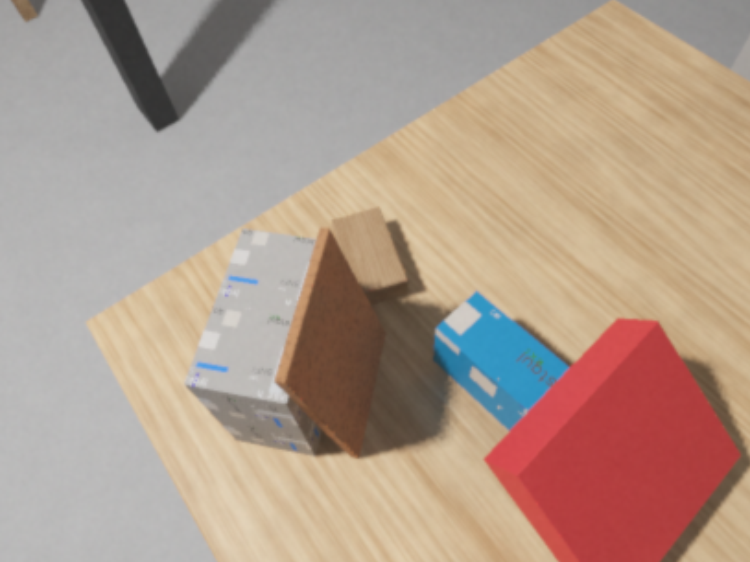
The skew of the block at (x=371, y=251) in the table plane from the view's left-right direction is 73 degrees.
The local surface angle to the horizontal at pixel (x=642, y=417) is 38 degrees.
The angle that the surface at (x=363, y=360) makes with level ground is 78 degrees.
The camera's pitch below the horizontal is 60 degrees.
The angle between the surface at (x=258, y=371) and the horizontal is 0 degrees.
